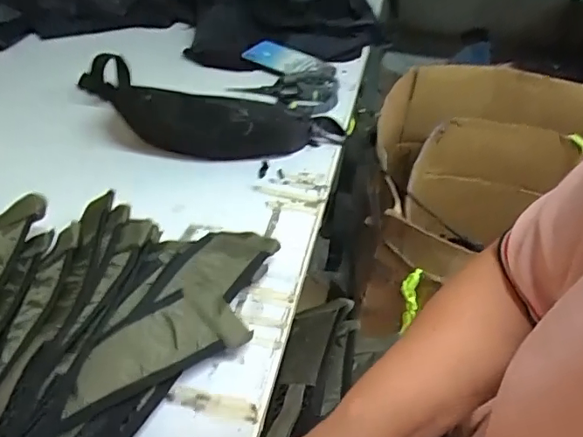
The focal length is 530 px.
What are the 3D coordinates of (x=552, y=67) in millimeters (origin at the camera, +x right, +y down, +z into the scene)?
(1046, -603, 2110)

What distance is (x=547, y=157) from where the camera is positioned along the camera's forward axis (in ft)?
4.405

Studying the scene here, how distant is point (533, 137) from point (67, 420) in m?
1.253

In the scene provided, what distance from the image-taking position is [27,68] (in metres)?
0.884

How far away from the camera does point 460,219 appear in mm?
1358

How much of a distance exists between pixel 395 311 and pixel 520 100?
67.3 cm

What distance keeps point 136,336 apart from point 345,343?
0.233 metres

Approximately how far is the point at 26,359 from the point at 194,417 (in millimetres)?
151

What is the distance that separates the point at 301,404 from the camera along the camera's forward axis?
0.506 metres

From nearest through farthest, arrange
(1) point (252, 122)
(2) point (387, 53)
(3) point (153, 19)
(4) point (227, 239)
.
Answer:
(4) point (227, 239) → (1) point (252, 122) → (3) point (153, 19) → (2) point (387, 53)

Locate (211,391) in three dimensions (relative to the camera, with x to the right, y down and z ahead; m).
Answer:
(-0.072, 0.157, 0.479)

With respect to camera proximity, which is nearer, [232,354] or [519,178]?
[232,354]

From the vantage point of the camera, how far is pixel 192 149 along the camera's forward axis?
2.369ft

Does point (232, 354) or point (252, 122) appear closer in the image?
point (232, 354)

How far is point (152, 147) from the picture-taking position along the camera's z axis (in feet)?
2.404

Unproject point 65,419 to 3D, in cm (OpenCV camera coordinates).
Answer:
(-17.5, 15.6, 41.0)

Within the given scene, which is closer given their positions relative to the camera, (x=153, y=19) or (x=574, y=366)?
(x=574, y=366)

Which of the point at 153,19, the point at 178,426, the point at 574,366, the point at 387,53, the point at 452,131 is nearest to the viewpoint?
the point at 574,366

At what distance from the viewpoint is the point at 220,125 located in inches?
27.58

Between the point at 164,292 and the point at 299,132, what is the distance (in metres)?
0.336

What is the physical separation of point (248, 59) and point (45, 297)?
0.607m

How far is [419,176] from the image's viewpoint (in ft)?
4.095

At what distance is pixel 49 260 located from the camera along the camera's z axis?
53.3 centimetres
